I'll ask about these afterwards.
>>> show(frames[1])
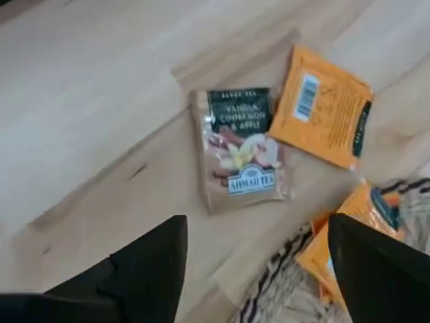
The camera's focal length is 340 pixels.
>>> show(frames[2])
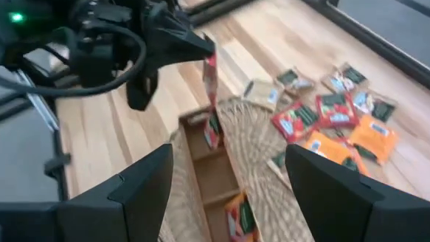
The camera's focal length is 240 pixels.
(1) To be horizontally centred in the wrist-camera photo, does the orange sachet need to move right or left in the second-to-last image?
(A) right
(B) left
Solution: (B)
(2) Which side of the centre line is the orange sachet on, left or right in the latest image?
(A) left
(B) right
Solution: (B)
